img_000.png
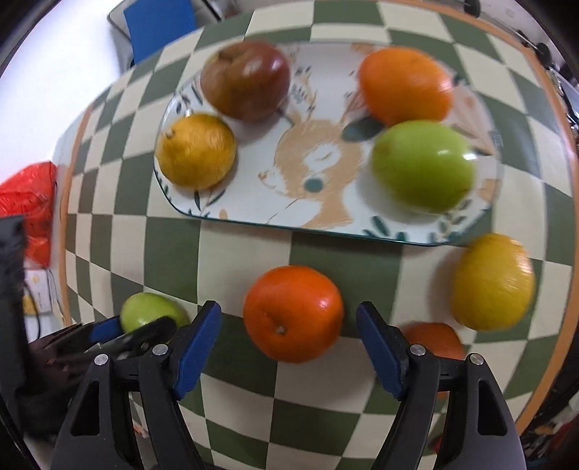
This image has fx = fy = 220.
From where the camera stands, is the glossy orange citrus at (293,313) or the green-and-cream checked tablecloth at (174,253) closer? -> glossy orange citrus
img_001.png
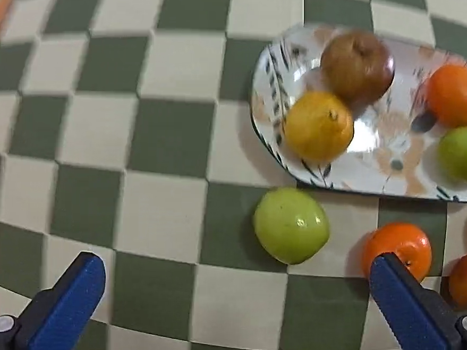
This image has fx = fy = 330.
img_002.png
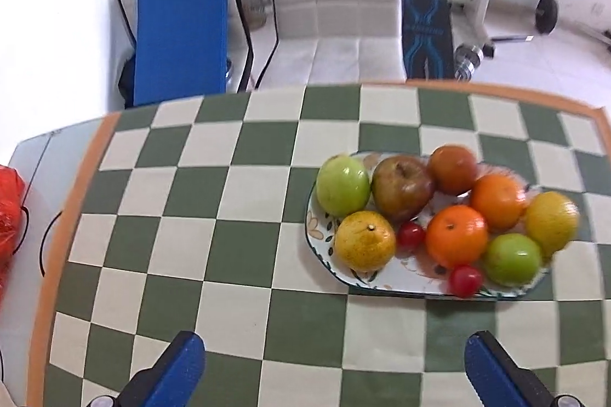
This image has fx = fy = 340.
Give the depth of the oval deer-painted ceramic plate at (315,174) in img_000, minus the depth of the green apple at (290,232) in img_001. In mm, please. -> -89
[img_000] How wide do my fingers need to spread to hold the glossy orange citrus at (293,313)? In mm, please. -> 58
